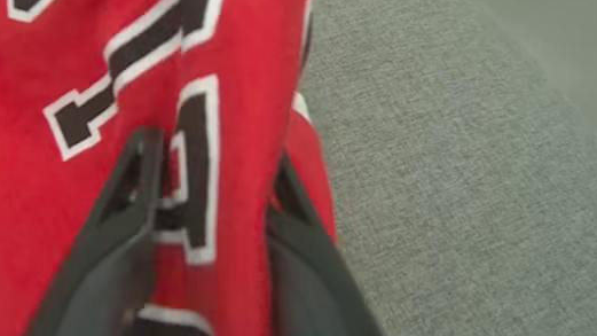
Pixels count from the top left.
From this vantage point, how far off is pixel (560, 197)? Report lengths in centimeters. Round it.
22cm
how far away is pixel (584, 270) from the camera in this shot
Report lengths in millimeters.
208mm
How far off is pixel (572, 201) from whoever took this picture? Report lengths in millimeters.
219mm
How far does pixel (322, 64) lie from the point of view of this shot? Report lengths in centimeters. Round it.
22cm
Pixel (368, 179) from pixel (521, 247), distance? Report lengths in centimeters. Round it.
5cm
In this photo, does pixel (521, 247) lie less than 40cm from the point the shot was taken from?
Yes
